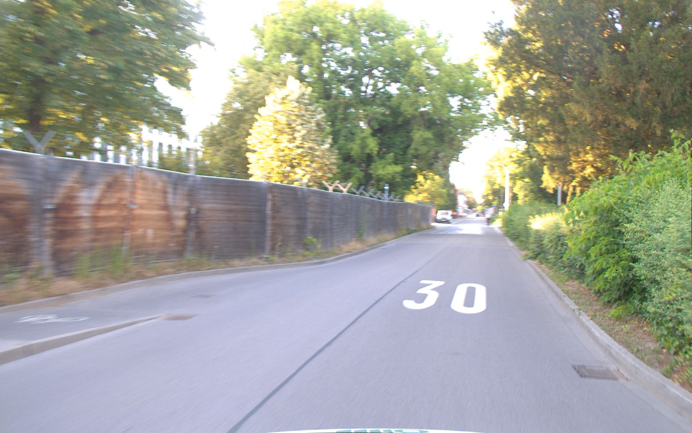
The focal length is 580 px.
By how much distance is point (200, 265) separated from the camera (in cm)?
1480

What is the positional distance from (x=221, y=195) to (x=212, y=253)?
4.90 ft

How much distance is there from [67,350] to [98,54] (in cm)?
592

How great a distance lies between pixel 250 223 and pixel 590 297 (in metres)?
9.27

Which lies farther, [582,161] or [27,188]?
[582,161]

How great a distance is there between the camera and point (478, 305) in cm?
997

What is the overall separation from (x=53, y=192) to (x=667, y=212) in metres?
9.69

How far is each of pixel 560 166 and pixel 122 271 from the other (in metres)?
13.2

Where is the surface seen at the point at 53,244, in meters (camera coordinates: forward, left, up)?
(10.42, 5.34, -0.54)

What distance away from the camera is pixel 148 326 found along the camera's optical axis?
8.06 m

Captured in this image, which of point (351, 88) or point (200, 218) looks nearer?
point (200, 218)

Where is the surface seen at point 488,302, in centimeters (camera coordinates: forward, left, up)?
(1033, -243, -152)

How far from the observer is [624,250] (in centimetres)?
886

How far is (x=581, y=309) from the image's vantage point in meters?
9.02

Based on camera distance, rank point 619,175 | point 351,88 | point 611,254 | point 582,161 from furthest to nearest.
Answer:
point 351,88 → point 582,161 → point 619,175 → point 611,254

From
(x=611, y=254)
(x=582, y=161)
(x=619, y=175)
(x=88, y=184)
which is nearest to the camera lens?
(x=611, y=254)

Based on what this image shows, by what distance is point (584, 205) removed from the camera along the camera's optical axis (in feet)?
30.3

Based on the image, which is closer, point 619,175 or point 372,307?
point 372,307

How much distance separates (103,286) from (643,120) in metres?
13.3

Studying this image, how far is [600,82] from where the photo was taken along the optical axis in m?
15.8

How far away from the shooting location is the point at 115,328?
25.8ft

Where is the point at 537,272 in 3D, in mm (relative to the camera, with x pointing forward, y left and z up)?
(15754, -5032, -1543)

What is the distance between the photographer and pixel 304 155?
24324 millimetres
